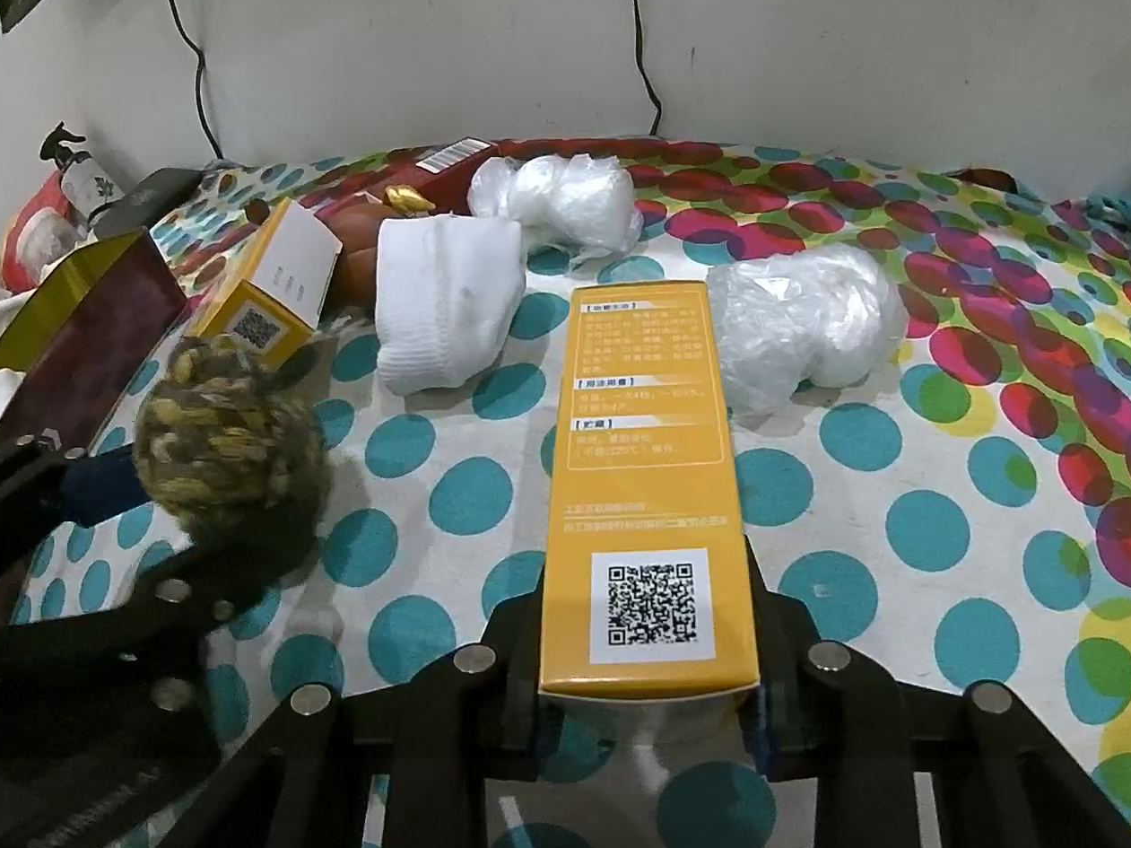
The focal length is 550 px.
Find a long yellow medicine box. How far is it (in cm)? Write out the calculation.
Position in the image: (649, 467)
Opposite edges: (550, 499), (738, 488)
Apparent size = √((738 - 550)² + (499 - 488)²) = 188 px
Actual size ≈ 3.0 cm
Depth = focal length × actual size / apparent size = 550 × 3.0 / 188 = 8.8 cm
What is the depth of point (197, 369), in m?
0.102
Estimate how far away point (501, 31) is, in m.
0.253
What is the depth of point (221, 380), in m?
0.105
